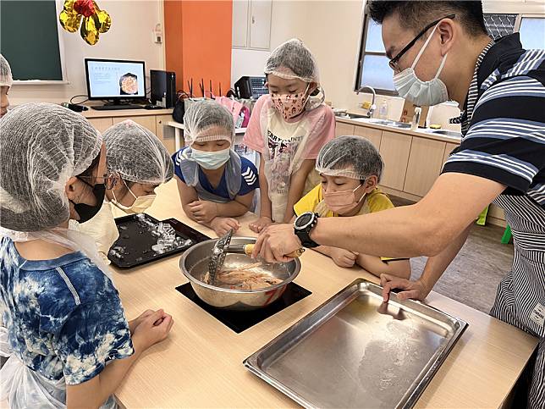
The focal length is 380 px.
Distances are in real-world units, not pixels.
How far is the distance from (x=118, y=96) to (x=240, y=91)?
1.36m

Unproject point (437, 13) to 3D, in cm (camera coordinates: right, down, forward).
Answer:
(38, -44, 88)

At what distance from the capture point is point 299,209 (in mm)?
1570

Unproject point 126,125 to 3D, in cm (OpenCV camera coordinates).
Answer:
(-44, -24, 116)

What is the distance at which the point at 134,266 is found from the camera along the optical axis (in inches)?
48.4

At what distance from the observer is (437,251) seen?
764mm

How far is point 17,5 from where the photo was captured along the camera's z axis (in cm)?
344

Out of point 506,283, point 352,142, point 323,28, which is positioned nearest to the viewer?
point 506,283

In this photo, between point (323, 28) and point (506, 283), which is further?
point (323, 28)

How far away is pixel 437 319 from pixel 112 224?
102 cm

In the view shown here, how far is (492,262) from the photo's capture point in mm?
3287

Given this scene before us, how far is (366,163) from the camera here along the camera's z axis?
4.60ft

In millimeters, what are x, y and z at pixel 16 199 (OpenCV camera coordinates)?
(-485, -10, 720)

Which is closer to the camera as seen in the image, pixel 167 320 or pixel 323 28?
pixel 167 320

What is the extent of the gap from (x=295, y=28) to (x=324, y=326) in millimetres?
5643

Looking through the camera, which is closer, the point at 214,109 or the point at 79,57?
the point at 214,109

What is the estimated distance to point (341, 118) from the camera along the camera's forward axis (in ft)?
16.1

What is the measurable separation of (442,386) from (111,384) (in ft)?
2.33

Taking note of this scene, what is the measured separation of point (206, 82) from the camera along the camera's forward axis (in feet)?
14.7

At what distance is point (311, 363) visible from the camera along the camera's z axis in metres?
0.89

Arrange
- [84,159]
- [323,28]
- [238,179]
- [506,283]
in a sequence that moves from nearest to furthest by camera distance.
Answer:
[84,159] < [506,283] < [238,179] < [323,28]

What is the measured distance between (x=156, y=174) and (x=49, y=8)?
11.6 feet

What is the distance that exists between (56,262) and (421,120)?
4.59 meters
